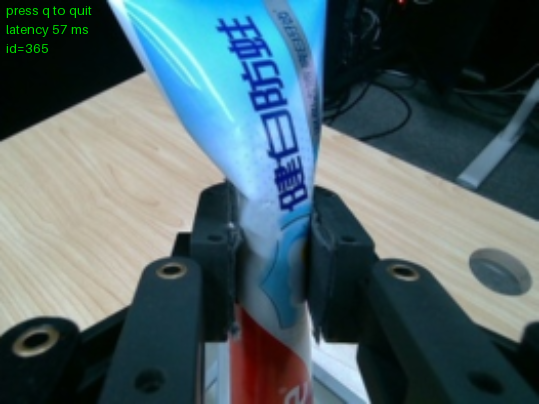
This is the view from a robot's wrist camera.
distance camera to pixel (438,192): 16 inches.
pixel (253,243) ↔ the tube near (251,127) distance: 1 inch.
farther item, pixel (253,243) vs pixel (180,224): Pixel (180,224).
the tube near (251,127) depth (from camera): 3 inches.
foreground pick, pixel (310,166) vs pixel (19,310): Pixel (310,166).
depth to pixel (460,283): 13 inches.
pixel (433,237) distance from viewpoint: 14 inches.
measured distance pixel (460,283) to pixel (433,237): 2 inches.
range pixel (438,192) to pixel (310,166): 14 inches.
